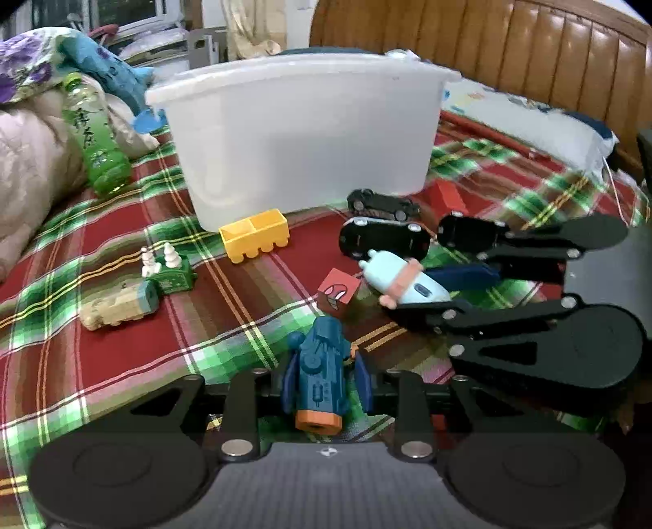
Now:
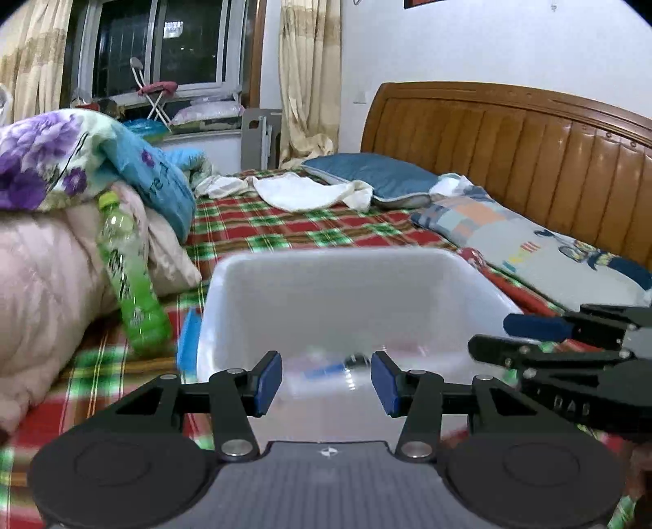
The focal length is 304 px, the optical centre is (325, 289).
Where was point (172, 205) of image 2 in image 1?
[127, 87]
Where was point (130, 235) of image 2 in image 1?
[92, 97]
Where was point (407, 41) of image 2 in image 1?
out of view
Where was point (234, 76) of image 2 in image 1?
[175, 7]
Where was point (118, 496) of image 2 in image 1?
on the gripper
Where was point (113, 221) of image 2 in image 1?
[76, 91]
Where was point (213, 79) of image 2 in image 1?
[153, 13]
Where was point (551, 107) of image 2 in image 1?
out of view
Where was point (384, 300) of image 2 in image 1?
hidden
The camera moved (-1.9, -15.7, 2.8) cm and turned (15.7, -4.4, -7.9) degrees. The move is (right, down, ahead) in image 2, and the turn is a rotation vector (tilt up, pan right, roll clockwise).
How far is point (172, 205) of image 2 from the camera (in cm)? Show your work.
Same point in image 1: (127, 87)
Lens distortion: too large to triangulate
Estimated depth ≈ 48.4 cm
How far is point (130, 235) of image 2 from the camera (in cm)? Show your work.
Same point in image 1: (92, 97)
Lens distortion: too large to triangulate
Estimated depth ≈ 32.4 cm
